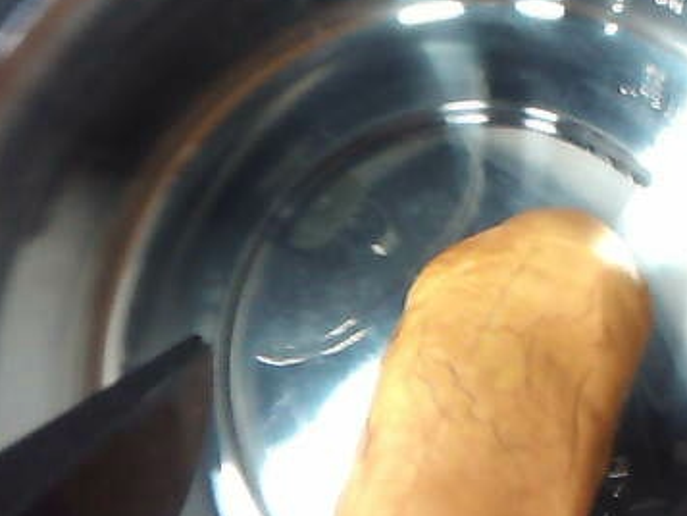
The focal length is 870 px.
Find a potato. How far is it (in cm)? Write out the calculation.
Pixel: (518, 343)
Opposite edges: (379, 382), (608, 455)
Size in the image = sqrt((608 - 379)^2 + (455 - 382)^2) = 240 px
Real size: about 4.6 cm
Distance from the camera = focal length * real size / size in the image = 870 * 4.6 / 240 = 16.7 cm
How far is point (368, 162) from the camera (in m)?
0.242
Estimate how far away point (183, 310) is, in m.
0.233
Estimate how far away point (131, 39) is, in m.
0.193
